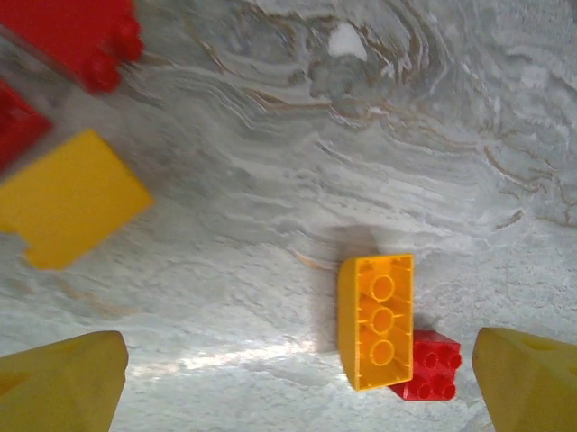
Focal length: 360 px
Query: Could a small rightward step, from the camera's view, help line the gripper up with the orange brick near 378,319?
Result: Yes.
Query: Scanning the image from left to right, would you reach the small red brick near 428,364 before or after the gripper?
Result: After.
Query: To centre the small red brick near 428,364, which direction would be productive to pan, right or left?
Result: Right.
